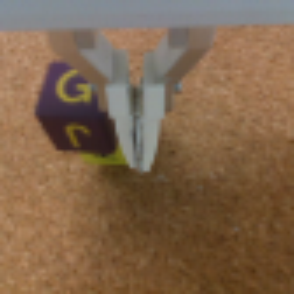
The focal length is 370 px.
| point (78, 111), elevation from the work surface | 2.8 inches. |
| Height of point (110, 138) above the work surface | 2.0 inches. |
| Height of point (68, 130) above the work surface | 2.3 inches. |
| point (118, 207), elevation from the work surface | 0.0 inches. |
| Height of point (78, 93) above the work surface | 2.8 inches. |
